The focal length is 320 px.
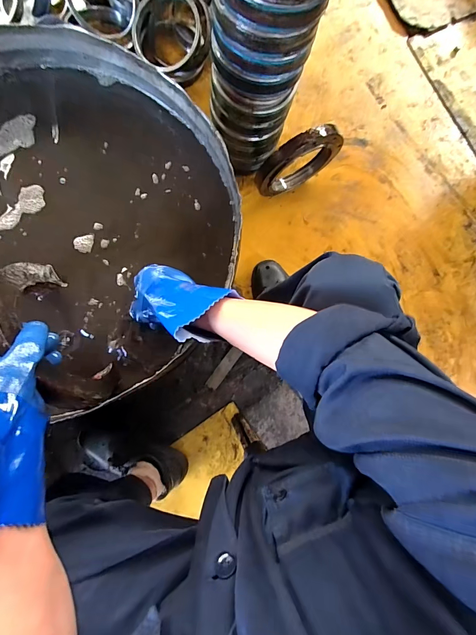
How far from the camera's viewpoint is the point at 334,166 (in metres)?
0.933

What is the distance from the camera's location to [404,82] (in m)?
0.976

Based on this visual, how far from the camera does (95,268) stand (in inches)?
20.96

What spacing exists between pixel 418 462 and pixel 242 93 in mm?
673

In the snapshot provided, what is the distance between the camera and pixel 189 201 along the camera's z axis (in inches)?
21.83

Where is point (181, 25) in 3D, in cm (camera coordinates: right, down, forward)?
(-14.9, -76.9, 85.5)

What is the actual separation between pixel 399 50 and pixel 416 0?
15.0 cm

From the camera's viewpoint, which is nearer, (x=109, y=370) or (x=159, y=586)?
(x=159, y=586)

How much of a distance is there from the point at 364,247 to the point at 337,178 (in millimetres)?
214

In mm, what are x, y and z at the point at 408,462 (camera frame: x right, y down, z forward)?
(101, 86, 192)

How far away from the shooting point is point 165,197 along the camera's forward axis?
55.4cm

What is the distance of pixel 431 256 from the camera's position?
96.7cm

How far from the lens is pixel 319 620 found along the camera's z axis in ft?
0.647

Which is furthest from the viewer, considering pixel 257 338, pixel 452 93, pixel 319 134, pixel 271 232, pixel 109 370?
pixel 452 93

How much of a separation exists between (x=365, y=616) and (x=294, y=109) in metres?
1.075

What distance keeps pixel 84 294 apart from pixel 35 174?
21.4 cm

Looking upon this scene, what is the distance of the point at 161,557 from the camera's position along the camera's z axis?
15.75 inches

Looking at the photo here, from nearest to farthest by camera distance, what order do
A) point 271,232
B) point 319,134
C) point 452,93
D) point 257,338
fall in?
point 257,338 → point 319,134 → point 271,232 → point 452,93

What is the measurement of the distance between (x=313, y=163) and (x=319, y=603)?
89.1cm

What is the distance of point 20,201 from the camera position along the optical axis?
1.702 ft

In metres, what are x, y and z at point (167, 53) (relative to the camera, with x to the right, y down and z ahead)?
(-0.195, -0.726, 0.892)

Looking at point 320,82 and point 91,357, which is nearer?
point 91,357

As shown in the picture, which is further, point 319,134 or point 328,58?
point 328,58
